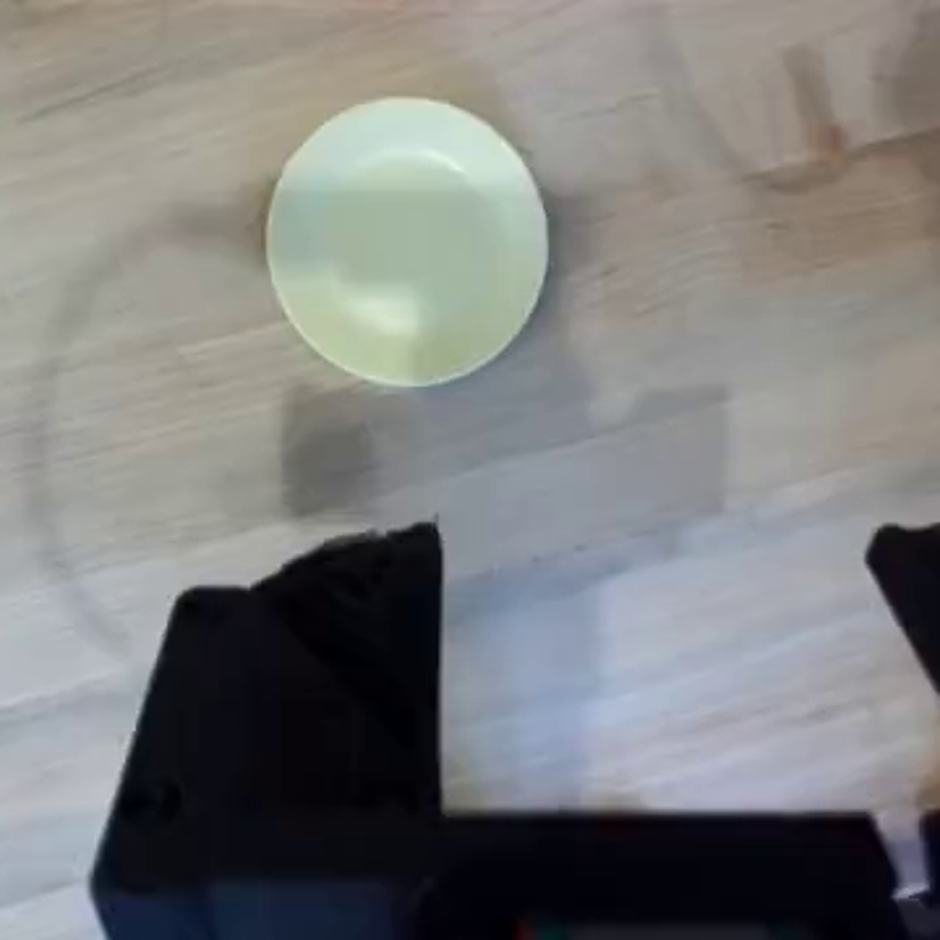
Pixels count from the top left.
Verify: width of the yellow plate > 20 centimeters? Nope.
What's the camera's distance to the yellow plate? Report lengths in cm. 39.0 centimeters.
